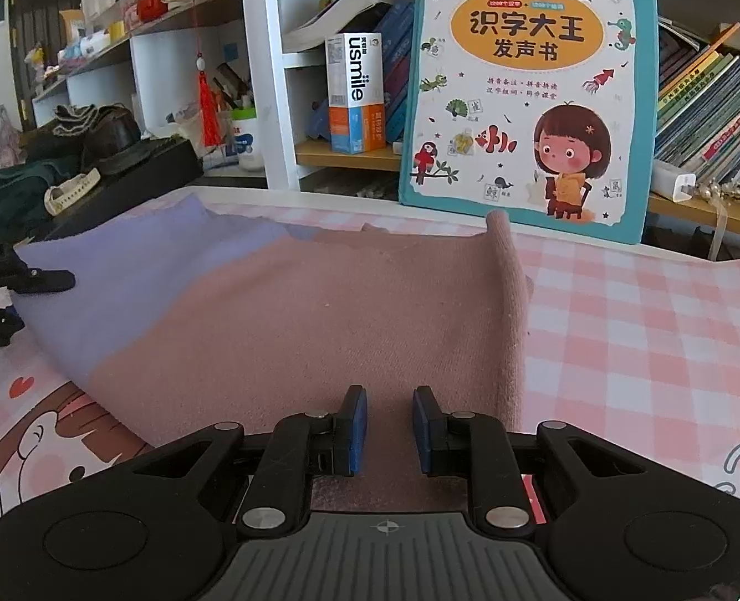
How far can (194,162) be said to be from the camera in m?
0.619

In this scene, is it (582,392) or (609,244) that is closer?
(582,392)

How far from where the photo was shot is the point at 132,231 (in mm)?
300

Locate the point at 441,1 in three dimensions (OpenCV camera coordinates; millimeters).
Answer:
(69, -299, 332)

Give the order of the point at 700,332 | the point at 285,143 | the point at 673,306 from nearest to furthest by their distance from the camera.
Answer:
the point at 700,332, the point at 673,306, the point at 285,143

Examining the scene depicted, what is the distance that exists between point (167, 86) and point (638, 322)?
0.880 metres

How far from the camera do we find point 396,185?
0.474m

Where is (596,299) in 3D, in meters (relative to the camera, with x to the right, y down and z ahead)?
(0.152, 0.000, 0.250)

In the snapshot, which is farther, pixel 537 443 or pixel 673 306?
pixel 673 306

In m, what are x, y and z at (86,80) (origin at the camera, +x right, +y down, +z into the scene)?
(-0.772, -0.589, 0.804)

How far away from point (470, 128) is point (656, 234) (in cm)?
22.3

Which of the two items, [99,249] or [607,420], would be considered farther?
[99,249]

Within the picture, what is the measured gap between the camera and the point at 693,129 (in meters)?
0.300

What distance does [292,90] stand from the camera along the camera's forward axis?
46.5 cm

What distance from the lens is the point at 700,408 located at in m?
0.158

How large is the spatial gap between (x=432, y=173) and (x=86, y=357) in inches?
13.23

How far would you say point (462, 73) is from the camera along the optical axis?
348 mm

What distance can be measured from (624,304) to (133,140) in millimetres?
642

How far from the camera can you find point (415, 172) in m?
0.401

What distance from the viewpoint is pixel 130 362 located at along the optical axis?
0.189 meters

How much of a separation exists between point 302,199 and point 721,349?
1.420 feet

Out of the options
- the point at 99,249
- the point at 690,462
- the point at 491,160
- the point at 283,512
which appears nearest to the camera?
the point at 283,512

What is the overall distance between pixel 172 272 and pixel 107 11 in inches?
48.84
